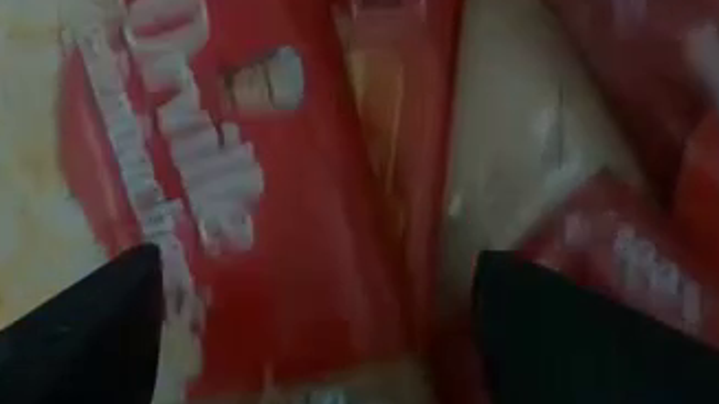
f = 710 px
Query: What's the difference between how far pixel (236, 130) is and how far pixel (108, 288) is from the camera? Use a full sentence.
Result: The additional distance from the camera to pixel (236, 130), beyond pixel (108, 288), is 4.2 centimetres.
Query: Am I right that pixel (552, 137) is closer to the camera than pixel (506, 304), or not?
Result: no
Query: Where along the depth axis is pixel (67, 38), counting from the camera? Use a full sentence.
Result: Along the camera's viewing axis, pixel (67, 38) is 14.0 centimetres out.
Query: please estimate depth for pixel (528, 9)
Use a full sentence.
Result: Pixel (528, 9) is at a depth of 13.7 centimetres.
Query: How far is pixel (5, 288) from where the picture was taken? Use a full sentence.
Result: The distance between the camera and pixel (5, 288) comes out to 13.2 centimetres.
